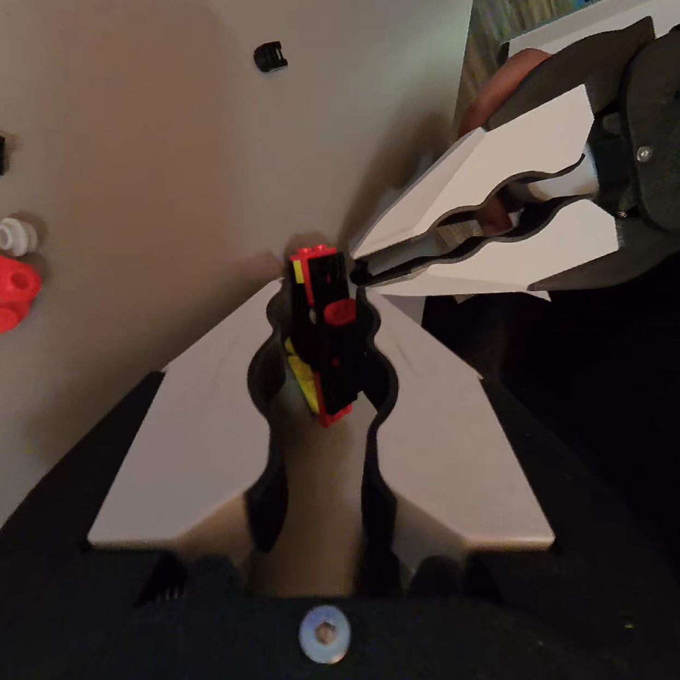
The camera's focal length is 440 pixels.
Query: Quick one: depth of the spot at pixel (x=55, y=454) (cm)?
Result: about 9.9 cm
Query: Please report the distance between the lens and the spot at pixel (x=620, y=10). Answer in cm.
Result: about 221.7 cm
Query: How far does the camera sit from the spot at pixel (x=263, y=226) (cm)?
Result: about 15.1 cm
